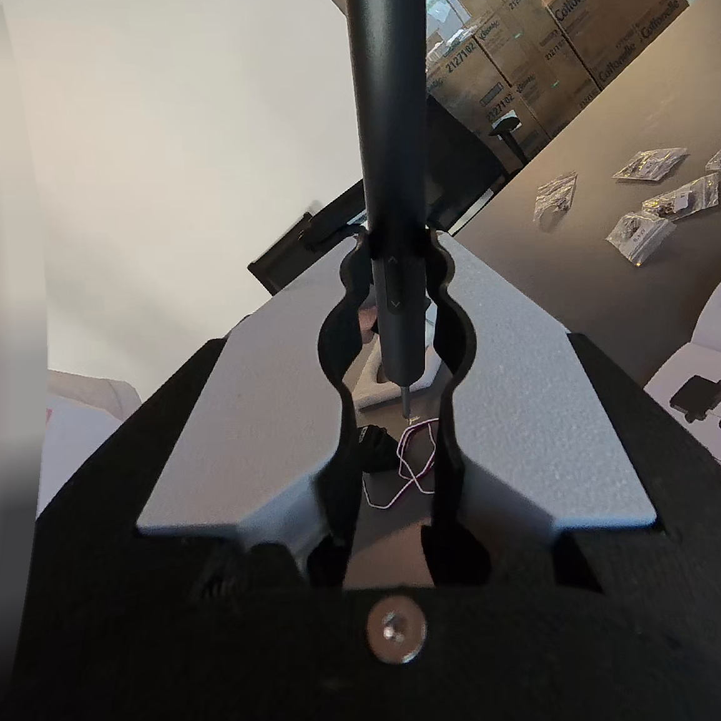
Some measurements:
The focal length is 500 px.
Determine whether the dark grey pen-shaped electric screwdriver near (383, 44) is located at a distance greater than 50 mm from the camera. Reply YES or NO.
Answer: YES
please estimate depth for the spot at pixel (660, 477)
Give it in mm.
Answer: about 69 mm
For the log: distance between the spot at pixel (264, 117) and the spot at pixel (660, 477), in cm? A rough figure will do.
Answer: about 262 cm
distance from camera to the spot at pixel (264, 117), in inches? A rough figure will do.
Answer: about 92 in
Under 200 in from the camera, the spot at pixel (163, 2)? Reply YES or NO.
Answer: YES
